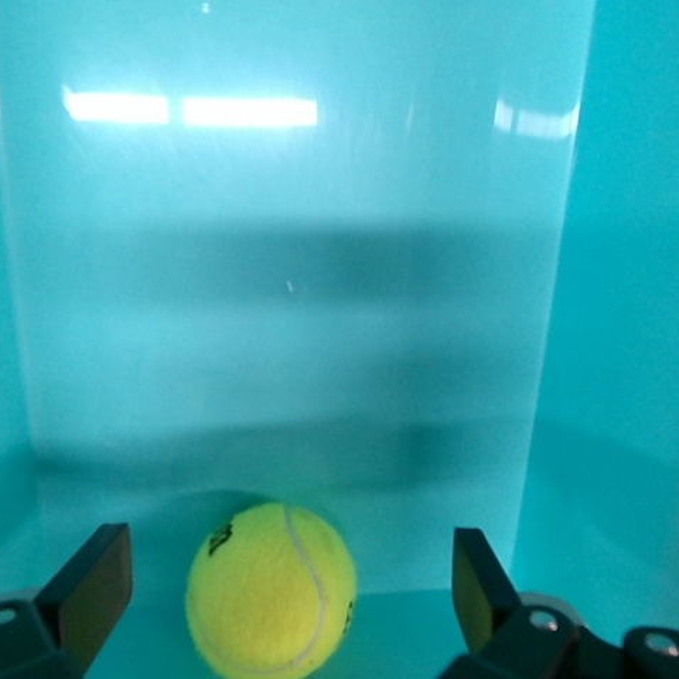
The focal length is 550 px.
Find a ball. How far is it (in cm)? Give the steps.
Position in the image: (273, 589)
Opposite edges: (187, 590), (355, 590)
Apparent size = 355 - 187 = 168 px
Physical size ≈ 6.4 cm
Distance = focal length × physical size / apparent size = 550 × 6.4 / 168 = 21.0 cm
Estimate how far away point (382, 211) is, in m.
0.211
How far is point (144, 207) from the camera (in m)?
0.200
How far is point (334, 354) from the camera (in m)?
0.225
